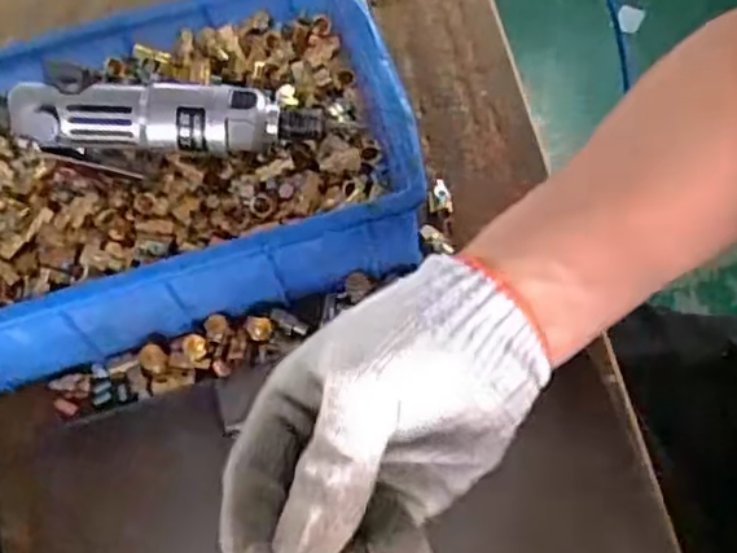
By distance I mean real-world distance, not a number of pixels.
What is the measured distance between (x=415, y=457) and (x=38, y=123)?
288 millimetres

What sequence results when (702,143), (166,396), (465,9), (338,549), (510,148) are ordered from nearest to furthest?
(338,549) < (702,143) < (166,396) < (510,148) < (465,9)

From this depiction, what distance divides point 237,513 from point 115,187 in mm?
253

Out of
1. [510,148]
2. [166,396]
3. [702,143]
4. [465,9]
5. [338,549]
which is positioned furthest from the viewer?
[465,9]

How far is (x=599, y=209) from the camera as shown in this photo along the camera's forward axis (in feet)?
1.199

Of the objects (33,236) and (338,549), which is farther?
(33,236)

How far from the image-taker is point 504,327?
1.064 feet

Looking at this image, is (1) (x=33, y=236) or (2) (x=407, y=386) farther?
(1) (x=33, y=236)

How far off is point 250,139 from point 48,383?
182 millimetres

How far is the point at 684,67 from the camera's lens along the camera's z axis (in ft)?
1.345

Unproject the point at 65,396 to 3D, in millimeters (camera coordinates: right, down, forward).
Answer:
(-171, 67, 458)

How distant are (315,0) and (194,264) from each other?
203mm

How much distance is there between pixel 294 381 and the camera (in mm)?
326

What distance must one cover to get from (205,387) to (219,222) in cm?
9.6

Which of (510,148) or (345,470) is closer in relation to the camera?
(345,470)

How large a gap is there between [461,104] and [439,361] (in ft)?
0.933

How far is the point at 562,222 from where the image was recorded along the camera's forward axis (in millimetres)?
353

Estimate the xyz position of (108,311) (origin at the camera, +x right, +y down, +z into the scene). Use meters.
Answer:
(-0.135, 0.017, 0.419)

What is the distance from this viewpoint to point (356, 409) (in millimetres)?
296

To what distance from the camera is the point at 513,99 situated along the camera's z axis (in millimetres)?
534

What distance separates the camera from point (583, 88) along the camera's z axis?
1670mm

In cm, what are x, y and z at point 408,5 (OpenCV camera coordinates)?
(3.0, -20.5, 59.1)

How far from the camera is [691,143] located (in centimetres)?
39.5
